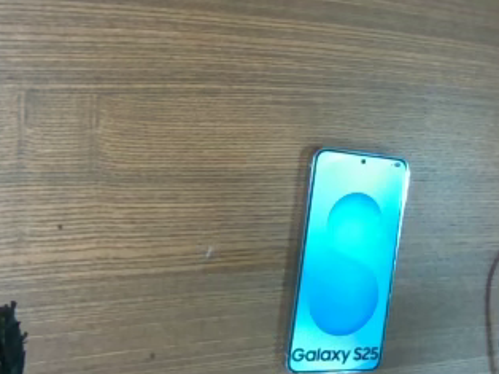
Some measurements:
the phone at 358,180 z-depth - 0.335 m
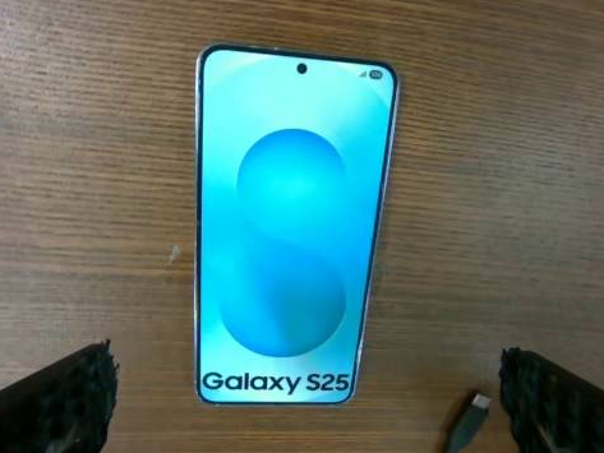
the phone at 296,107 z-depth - 0.146 m
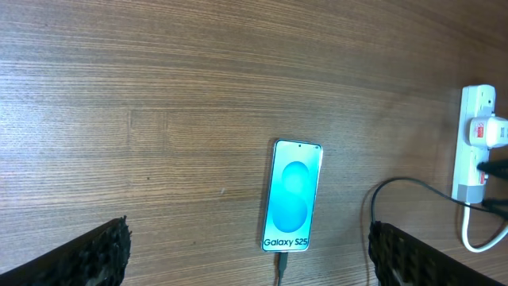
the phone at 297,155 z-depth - 0.335 m
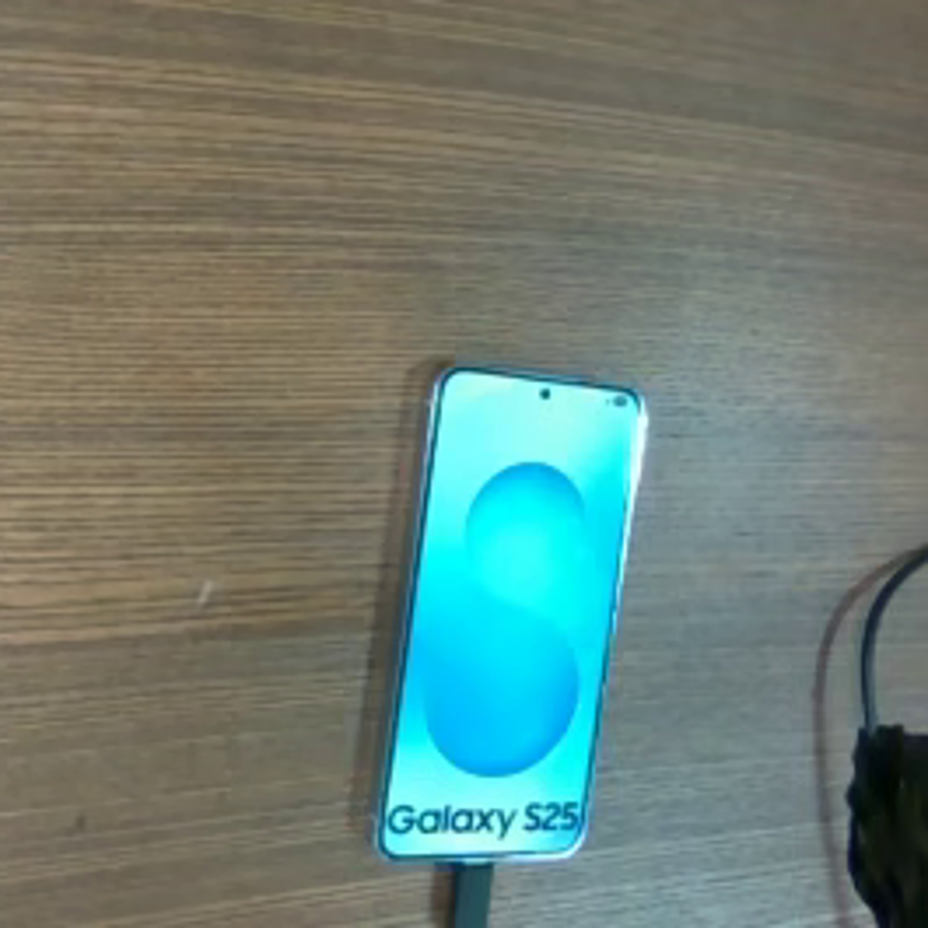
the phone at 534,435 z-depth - 0.335 m
